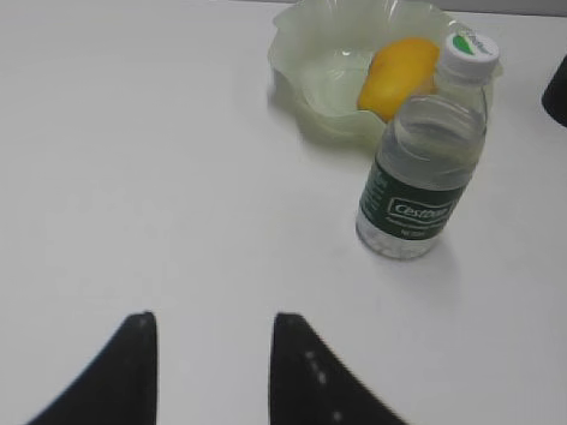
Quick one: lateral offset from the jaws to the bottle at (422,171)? 0.138 metres right
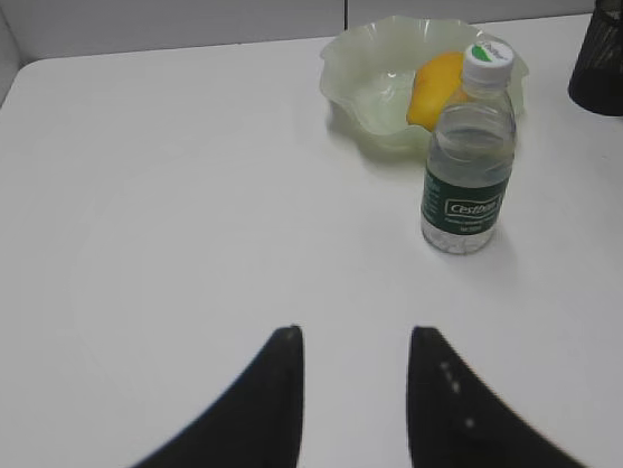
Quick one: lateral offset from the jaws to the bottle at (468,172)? 0.084 metres right
